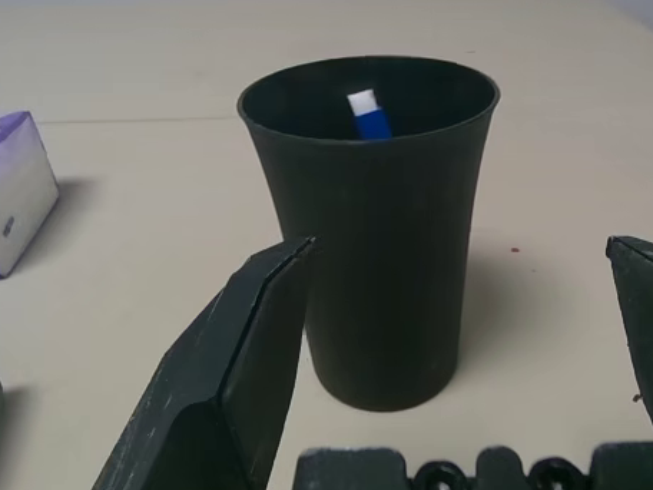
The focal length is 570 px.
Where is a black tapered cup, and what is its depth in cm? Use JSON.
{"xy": [370, 242], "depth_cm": 16.7}
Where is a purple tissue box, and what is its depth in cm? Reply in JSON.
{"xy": [0, 192], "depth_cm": 29.6}
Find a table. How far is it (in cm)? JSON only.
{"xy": [599, 166], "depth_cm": 38.5}
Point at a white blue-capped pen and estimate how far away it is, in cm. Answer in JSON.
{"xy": [367, 118], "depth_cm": 21.2}
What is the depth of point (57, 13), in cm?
93.6
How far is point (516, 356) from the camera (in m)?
0.24
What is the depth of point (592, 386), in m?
0.22
